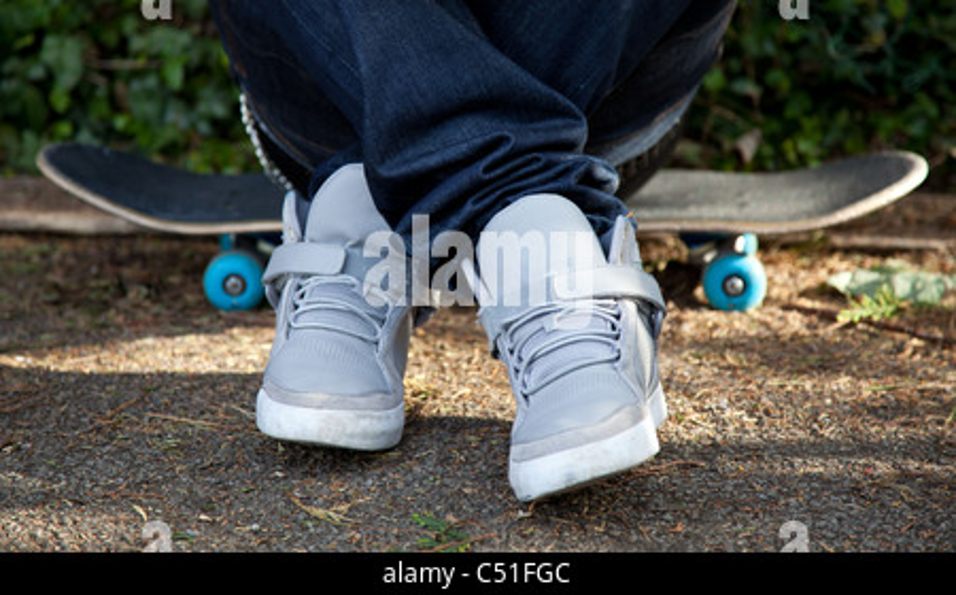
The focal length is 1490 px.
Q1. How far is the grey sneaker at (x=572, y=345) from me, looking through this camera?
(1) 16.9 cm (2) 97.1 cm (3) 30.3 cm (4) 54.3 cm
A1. (2)

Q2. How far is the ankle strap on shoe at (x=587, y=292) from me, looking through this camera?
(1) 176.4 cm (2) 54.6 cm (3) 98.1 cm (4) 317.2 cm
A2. (3)

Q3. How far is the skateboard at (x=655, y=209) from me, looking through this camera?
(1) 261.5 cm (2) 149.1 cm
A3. (2)

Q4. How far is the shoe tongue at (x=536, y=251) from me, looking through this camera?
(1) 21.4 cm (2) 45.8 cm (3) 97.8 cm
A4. (3)

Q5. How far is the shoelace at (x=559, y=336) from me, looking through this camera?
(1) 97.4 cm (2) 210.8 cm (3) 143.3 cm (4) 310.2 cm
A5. (1)

